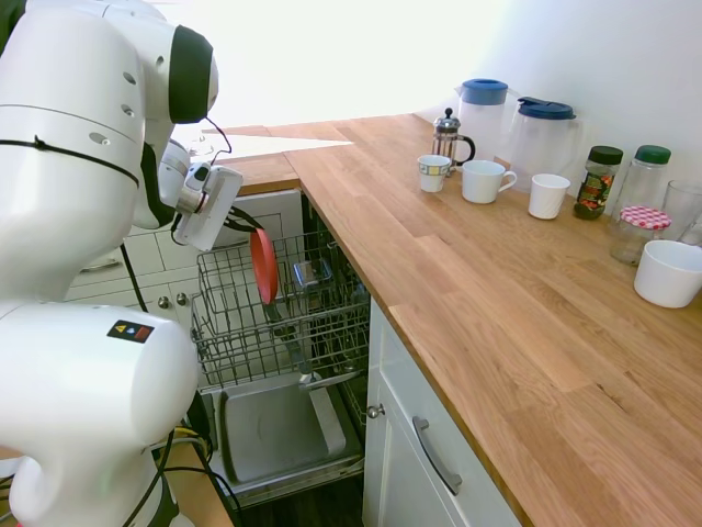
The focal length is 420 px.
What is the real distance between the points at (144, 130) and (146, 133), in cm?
0.7
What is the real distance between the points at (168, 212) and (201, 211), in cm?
16.8
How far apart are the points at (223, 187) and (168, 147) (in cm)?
18.0
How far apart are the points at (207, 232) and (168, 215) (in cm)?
18.4
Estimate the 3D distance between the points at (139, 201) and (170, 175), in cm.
9.1
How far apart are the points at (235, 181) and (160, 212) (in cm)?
24.0
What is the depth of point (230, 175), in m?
0.962
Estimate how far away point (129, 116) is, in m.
0.592
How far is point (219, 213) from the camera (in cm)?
97.4
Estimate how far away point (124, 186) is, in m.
0.692
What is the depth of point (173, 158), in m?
0.799
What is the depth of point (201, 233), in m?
0.964
